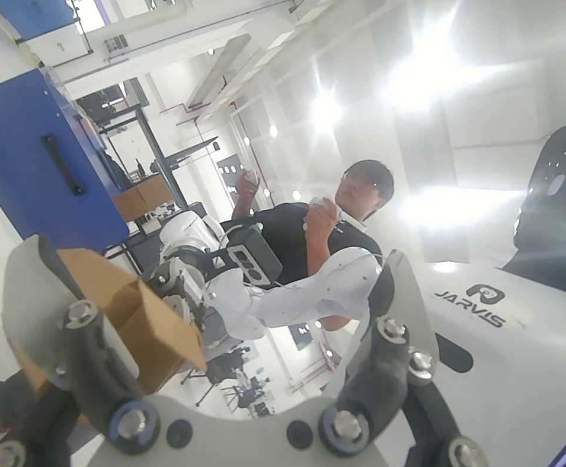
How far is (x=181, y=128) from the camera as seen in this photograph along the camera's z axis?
819.3 centimetres

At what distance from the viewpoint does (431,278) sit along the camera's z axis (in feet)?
1.242

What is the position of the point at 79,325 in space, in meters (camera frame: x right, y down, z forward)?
(-0.052, 0.024, 0.065)

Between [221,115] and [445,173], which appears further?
[221,115]

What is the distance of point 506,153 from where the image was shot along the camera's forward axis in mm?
4055

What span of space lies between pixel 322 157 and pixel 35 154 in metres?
6.771

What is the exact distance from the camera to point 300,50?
676.4 centimetres

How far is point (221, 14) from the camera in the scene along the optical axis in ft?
19.866

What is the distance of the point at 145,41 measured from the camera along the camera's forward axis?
5.616 m

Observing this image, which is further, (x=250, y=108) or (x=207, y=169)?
(x=250, y=108)

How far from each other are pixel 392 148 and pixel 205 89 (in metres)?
5.677

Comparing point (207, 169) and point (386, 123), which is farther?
point (207, 169)

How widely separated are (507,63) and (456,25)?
924mm

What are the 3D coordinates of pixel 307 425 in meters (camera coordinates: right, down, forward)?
(0.005, 0.042, 0.061)

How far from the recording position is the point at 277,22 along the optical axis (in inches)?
253.51

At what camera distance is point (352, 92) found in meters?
5.835

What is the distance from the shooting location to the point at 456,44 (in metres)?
4.160

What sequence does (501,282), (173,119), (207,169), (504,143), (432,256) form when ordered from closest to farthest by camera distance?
(501,282), (504,143), (432,256), (207,169), (173,119)

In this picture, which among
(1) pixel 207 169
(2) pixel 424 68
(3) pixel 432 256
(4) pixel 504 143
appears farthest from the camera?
(1) pixel 207 169

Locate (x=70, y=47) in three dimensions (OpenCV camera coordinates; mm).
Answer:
(-4034, -3582, 4770)

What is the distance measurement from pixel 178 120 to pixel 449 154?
6.957 metres

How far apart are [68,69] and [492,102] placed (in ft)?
24.337

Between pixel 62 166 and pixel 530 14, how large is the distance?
16.253 ft
